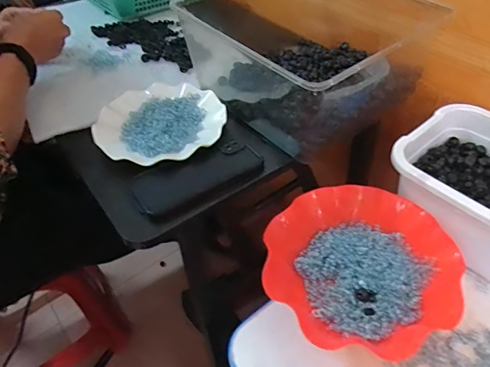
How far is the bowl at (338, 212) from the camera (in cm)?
51.3
